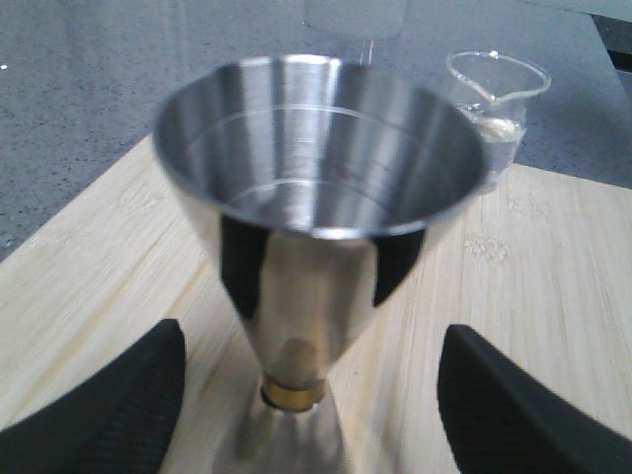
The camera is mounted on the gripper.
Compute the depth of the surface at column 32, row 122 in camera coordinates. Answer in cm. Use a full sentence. From the lens, the surface at column 32, row 122 is about 30.2 cm away.
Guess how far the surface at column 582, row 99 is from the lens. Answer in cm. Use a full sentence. In camera coordinates, the surface at column 582, row 99 has a depth of 42.0 cm.
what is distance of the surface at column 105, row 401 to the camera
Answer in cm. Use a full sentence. The distance from the camera to the surface at column 105, row 401 is 7.8 cm.
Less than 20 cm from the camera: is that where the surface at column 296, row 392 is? yep
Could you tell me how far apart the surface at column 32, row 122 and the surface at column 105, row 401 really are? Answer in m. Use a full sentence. The Euclidean distance from the surface at column 32, row 122 to the surface at column 105, row 401 measures 0.279 m.
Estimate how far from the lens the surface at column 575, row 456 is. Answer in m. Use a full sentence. The z-distance from the camera to the surface at column 575, row 456 is 0.067 m.
